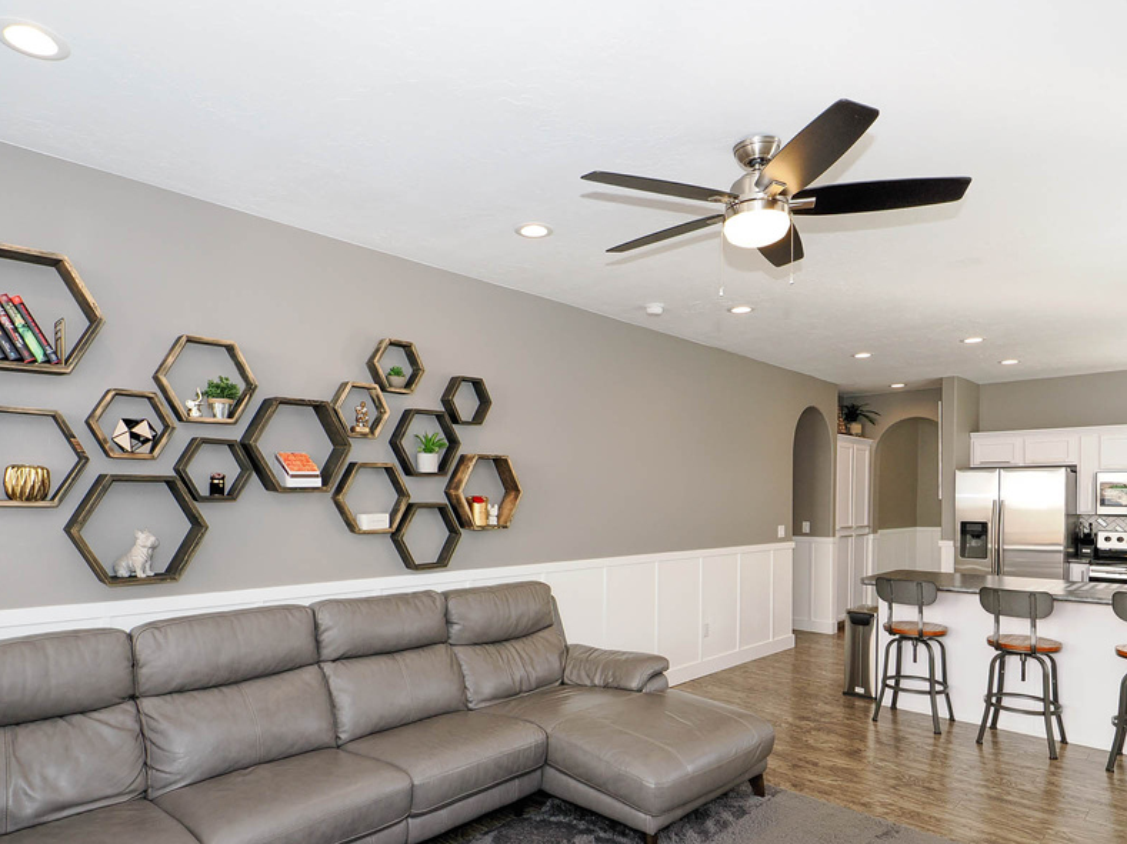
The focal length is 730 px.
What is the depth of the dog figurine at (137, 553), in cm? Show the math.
Edge pixels: (138, 530), (138, 578)
Real size ≈ 19.9 cm
Apparent size = 578 - 530 = 48 px
Depth = focal length * real size / apparent size = 730 * 19.9 / 48 = 302.6 cm
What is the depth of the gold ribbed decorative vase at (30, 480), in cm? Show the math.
Edge pixels: (3, 483), (51, 483)
Real size ≈ 18.1 cm
Apparent size = 51 - 3 = 48 px
Depth = focal length * real size / apparent size = 730 * 18.1 / 48 = 275.3 cm
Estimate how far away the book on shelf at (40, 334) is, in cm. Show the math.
Edge pixels: (16, 295), (58, 364)
Real size ≈ 30.6 cm
Apparent size = sqrt((58 - 16)^2 + (364 - 295)^2) = 81 px
Depth = focal length * real size / apparent size = 730 * 30.6 / 81 = 275.8 cm
